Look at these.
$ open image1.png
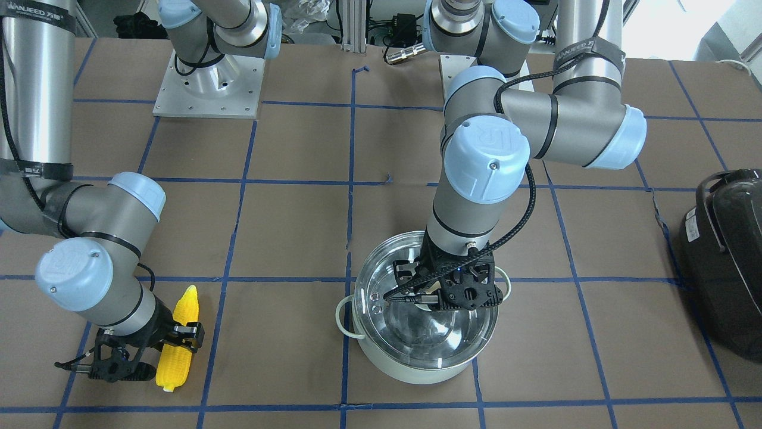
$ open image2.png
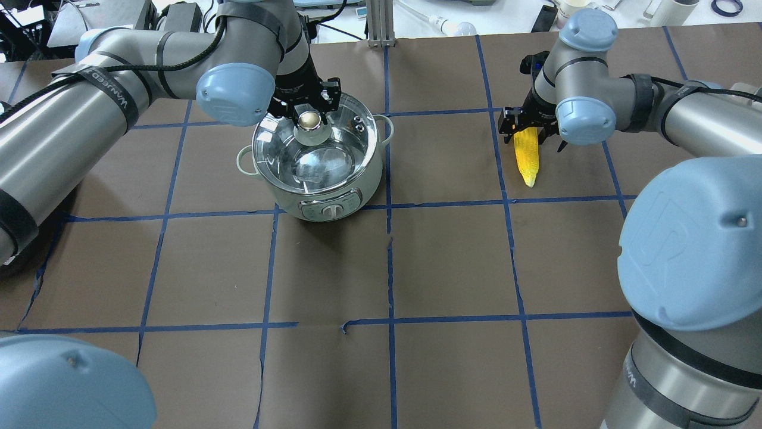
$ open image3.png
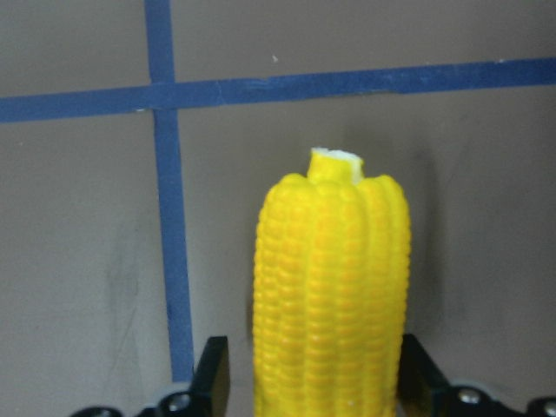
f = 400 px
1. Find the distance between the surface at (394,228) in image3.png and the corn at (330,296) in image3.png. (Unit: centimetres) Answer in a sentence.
It's about 2.8 centimetres.
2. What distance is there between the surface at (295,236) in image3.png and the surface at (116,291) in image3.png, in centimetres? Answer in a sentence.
They're about 9.2 centimetres apart.
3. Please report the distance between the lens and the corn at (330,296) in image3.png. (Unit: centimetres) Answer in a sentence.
Its depth is about 11.4 centimetres.
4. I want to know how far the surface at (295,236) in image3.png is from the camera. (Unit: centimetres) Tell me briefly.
Looks like 11.5 centimetres.
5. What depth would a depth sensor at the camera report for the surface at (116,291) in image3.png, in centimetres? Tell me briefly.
Roughly 16.7 centimetres from the viewpoint.
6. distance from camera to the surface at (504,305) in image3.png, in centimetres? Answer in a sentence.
It's 15.7 centimetres away.
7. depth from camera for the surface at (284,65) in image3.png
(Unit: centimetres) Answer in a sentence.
I'd estimate 15.4 centimetres.
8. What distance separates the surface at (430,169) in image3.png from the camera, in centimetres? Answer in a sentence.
The depth is 15.4 centimetres.
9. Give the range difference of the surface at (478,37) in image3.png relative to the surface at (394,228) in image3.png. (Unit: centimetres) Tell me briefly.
Looks like 3.1 centimetres.
